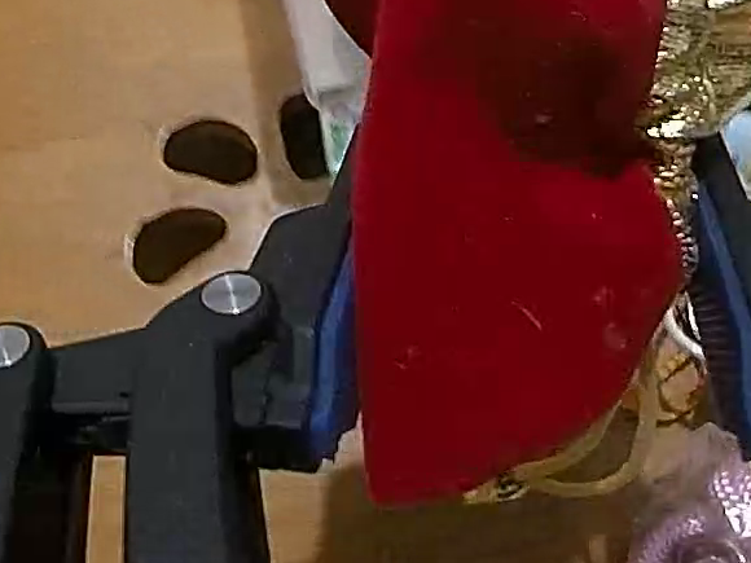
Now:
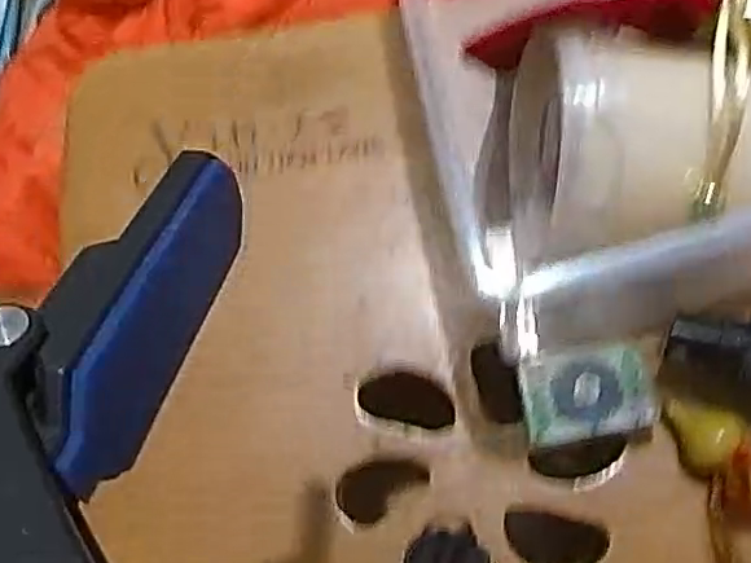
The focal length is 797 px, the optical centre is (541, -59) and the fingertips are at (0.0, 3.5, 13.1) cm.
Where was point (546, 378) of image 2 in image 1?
[348, 110]
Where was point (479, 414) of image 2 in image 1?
[283, 167]
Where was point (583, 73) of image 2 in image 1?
out of view
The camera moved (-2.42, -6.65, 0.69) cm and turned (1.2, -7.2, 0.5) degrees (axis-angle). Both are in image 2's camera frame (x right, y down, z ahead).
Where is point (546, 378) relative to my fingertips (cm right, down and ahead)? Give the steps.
Same point in image 1: (348, 110)
Lens distortion: too large to triangulate
Depth by eye ≈ 18.4 cm
Right of the camera ≈ 0.1 cm
Down from the camera ≈ 11.3 cm
From the fingertips = (right, down, depth) - fingertips = (0.1, 11.3, 18.4) - (0.0, 3.5, 13.1) = (0.1, 7.8, 5.3) cm
Between the fingers? no
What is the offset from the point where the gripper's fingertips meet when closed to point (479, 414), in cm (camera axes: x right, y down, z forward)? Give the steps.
Same point in image 1: (283, 167)
Lens distortion: too large to triangulate
Depth by eye ≈ 18.7 cm
Right of the camera ≈ -1.7 cm
Down from the camera ≈ 12.8 cm
From the fingertips = (right, down, depth) - fingertips = (-1.7, 12.8, 18.7) - (0.0, 3.5, 13.1) = (-1.7, 9.3, 5.6) cm
Between the fingers? no
